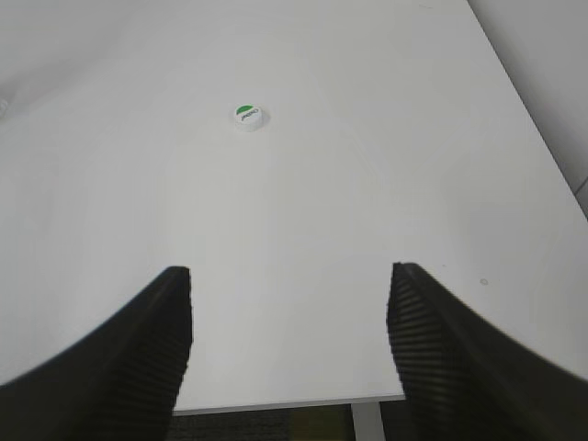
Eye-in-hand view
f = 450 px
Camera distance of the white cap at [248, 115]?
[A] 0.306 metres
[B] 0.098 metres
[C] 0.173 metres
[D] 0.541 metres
[D]
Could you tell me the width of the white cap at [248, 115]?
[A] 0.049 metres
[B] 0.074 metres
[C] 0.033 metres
[C]
